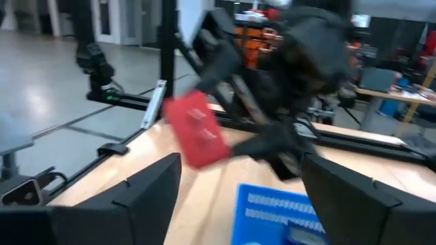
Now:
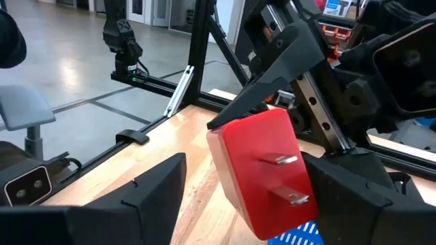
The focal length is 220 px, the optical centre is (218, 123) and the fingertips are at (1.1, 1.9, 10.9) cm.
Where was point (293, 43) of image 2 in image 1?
[220, 55]
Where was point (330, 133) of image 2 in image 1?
[258, 115]
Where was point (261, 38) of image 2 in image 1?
[203, 52]
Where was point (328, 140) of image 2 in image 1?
[257, 121]
